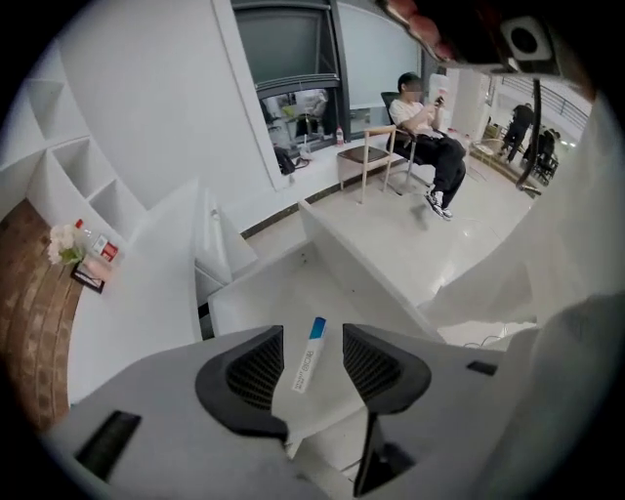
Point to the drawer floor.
(288, 286)
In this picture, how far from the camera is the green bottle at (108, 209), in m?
no green bottle visible
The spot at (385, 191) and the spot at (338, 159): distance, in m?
0.61
